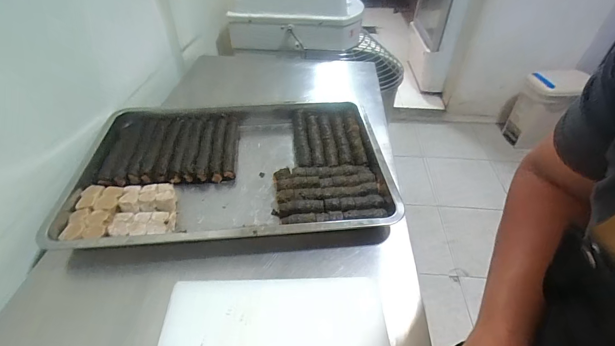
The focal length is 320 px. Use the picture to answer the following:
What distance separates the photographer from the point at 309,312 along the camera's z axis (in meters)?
0.448

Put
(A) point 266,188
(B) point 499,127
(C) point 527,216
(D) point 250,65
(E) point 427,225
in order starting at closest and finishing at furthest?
(C) point 527,216
(A) point 266,188
(D) point 250,65
(E) point 427,225
(B) point 499,127

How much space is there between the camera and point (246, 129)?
0.763 meters

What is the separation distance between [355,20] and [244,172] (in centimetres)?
98.6

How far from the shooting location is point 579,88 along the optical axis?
6.121 feet

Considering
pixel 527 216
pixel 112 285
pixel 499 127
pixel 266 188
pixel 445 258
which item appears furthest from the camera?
pixel 499 127

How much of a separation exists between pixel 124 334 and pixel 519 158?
2240mm

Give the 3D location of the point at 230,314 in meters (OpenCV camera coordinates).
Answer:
(-0.107, 0.197, 0.446)

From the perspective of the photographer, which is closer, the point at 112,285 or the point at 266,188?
the point at 112,285

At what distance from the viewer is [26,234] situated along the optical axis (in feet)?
2.042

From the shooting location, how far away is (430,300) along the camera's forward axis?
1.287m

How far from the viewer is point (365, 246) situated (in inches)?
21.26

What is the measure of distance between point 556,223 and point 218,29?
1146 millimetres

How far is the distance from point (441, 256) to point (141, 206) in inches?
51.22

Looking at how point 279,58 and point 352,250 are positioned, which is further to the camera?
point 279,58

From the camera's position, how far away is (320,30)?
1.256 meters

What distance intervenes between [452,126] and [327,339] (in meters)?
2.027

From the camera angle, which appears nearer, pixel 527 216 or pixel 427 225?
pixel 527 216

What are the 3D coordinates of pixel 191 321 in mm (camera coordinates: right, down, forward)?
(-157, 200, 434)

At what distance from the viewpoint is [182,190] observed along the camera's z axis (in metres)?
0.642

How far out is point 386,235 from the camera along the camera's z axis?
1.825 ft

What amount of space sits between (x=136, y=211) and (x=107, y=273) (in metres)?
0.109

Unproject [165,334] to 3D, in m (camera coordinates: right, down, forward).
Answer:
(-0.186, 0.211, 0.420)
